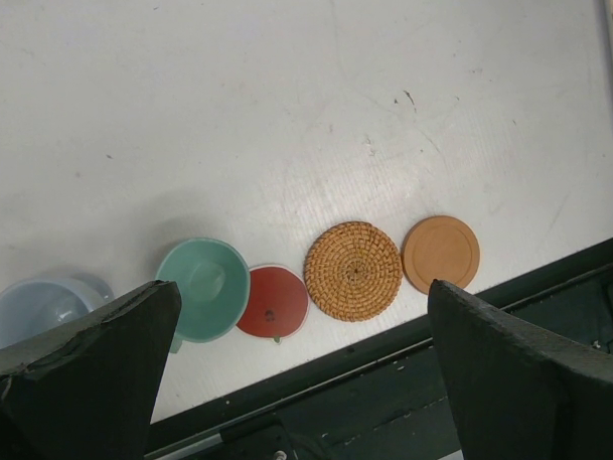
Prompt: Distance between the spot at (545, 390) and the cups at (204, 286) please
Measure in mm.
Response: approx 407 mm

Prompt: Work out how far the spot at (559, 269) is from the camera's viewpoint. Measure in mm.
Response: Estimated at 517 mm.

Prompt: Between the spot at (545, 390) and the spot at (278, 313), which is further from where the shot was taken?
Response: Probably the spot at (278, 313).

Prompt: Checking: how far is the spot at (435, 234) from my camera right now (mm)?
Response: Looks like 485 mm.

